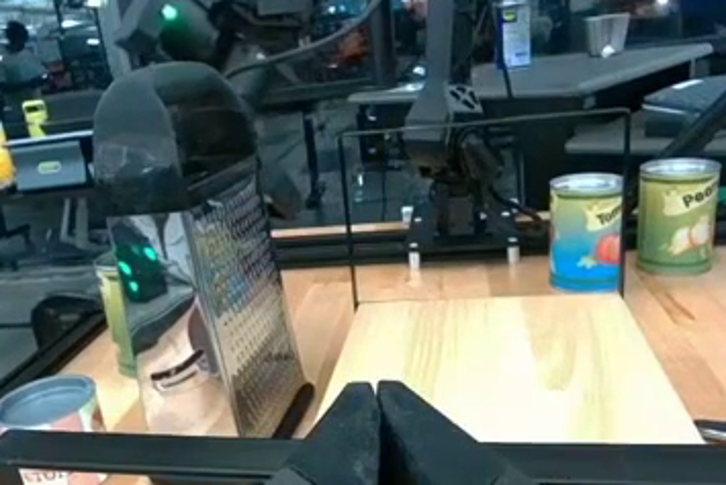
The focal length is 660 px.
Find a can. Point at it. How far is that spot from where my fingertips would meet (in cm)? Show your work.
Where the fingertips would meet: pixel (369, 407), depth ≈ 11.0 cm
Can: pixel (677, 181), depth ≈ 60.1 cm
Ahead = object depth - fingertip depth = 60.1 - 11.0 = 49.1 cm
Right of the fingertips ≈ 32.7 cm
Down from the fingertips ≈ -12.0 cm
Total distance = √(ahead² + right² + down²) = √(49.1² + 32.7² + (-12.0)²) = 60.2 cm
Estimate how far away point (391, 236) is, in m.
0.811
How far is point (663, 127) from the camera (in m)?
0.940
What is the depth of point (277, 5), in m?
0.552
